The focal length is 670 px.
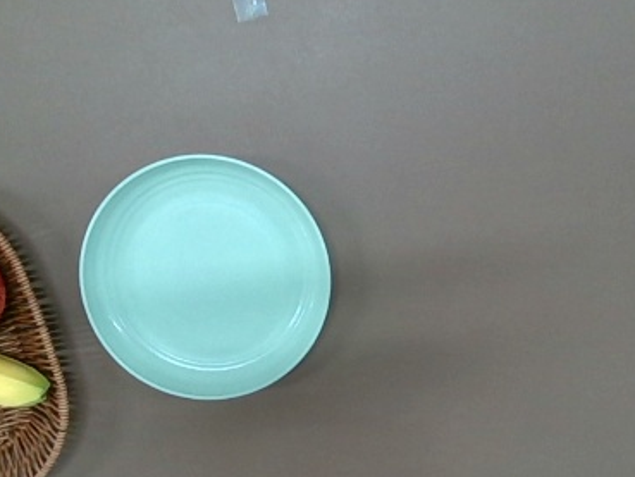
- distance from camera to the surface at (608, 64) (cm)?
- 52.4 cm
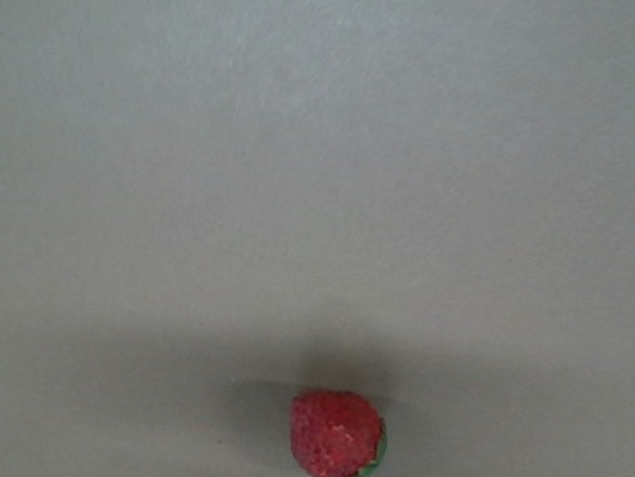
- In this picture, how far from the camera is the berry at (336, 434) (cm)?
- 20.8 cm
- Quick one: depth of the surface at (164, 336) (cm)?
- 23.7 cm
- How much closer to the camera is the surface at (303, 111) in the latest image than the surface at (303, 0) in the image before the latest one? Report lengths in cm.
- 28.5 cm
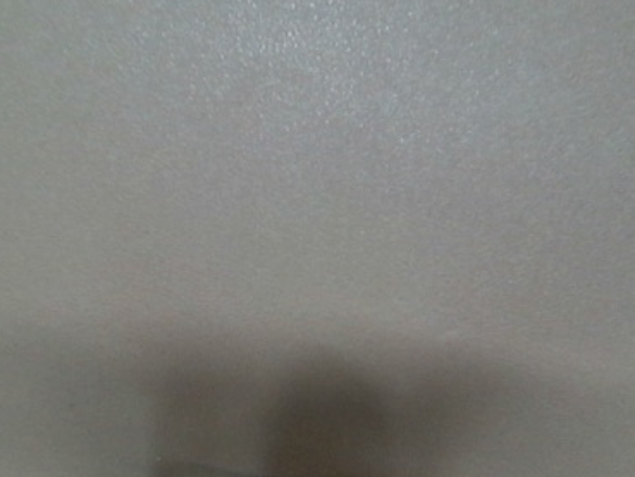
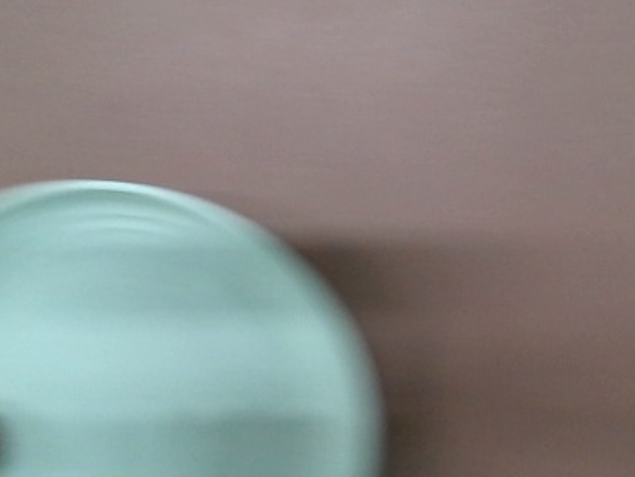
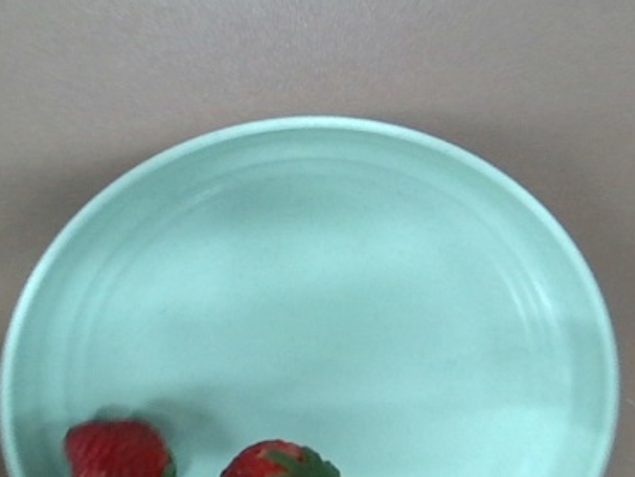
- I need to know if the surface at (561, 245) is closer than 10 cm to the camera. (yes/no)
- No
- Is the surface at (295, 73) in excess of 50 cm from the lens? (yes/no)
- No
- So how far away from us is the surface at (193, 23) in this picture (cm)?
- 20.5 cm
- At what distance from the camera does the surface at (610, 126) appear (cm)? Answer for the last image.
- 22.0 cm
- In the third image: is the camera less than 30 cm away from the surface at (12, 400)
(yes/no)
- Yes
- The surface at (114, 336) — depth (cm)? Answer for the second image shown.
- 23.7 cm
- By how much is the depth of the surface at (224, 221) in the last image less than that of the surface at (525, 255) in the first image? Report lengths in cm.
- 33.2 cm
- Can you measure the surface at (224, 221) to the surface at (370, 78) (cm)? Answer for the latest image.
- 6.5 cm
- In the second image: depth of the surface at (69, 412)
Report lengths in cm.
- 23.9 cm
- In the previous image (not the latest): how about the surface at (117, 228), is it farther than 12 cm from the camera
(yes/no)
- Yes
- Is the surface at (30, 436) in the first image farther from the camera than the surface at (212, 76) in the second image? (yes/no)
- Yes
